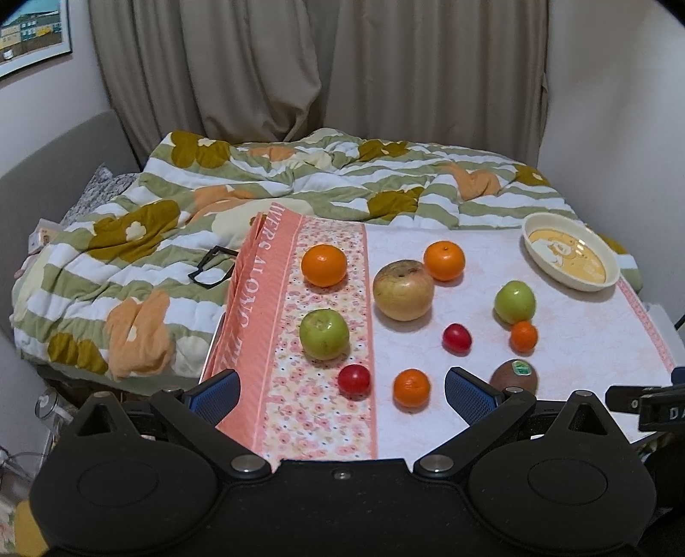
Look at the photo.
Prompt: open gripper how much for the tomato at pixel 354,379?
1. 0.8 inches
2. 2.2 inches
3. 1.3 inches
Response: 3.

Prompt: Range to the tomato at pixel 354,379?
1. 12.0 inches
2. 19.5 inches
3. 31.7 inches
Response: 1.

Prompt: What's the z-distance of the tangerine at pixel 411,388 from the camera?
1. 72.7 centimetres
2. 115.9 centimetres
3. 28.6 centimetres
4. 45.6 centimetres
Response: 3.

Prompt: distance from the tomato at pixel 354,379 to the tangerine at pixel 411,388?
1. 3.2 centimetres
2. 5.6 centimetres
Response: 2.

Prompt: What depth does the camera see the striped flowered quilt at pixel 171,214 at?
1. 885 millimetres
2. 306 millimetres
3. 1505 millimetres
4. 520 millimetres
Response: 1.

